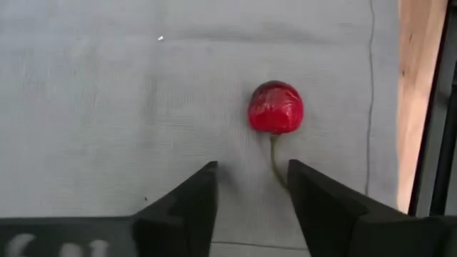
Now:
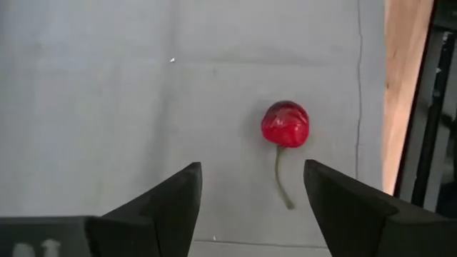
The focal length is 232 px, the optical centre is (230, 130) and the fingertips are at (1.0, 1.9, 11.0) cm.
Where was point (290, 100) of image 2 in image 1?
[281, 80]
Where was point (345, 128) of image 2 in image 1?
[356, 115]
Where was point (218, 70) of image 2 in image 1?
[211, 48]
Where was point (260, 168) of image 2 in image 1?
[254, 160]
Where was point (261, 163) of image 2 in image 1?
[255, 154]
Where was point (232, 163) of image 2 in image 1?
[224, 155]
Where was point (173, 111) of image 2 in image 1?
[160, 95]
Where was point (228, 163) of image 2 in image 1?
[220, 155]
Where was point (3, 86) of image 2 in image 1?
out of view
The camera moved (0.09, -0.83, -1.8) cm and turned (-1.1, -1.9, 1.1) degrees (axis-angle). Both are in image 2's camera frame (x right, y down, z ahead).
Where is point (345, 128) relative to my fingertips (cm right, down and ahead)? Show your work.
Match in image 1: (356, 115)
Lens distortion: small
Corrected for the turn = (356, 115) rotated by (1.1, 1.9, -1.1) degrees = (366, 108)
Parallax in x = 366 - 345 = 21 px
Pixels from centre = 366 - 230 = 136 px
Depth = (focal length * move right - pixels from centre * move ahead) / parallax = (232 * 0.09 - 136 * (-1.8)) / 21 = (20.88 - (-244.8)) / 21 = 265.68 / 21 = 12.7 cm
Right of the camera = (x - centre x) * depth / focal length = (345 - 230) * 12.7 / 232 = 6.3 cm
Down from the camera = (y - centre y) * depth / focal length = (128 - 130) * 12.7 / 232 = -0.1 cm
From the fingertips = (right, down, depth) - fingertips = (6.3, -0.1, 12.7) - (1.0, 1.9, 11.0) = (5.3, -2.0, 1.7) cm
Between the fingers? no
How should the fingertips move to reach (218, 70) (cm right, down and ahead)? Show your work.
Match in image 1: (211, 48)
Lens distortion: small
Corrected for the turn = (211, 48) rotated by (1.1, 1.9, -1.1) degrees = (217, 43)
Parallax in y = 43 - 70 = -27 px
Pixels from centre = 43 - 130 = -87 px
Depth = (focal length * move down - pixels from centre * move ahead) / parallax = (232 * (-0.83) - (-87) * (-1.8)) / (-27) = (-192.56 - 156.6) / (-27) = -349.16 / (-27) = 12.9 cm
Right of the camera = (x - centre x) * depth / focal length = (218 - 230) * 12.9 / 232 = -0.7 cm
Down from the camera = (y - centre y) * depth / focal length = (70 - 130) * 12.9 / 232 = -3.3 cm
From the fingertips = (right, down, depth) - fingertips = (-0.7, -3.3, 12.9) - (1.0, 1.9, 11.0) = (-1.7, -5.2, 1.9) cm
Between the fingers? no
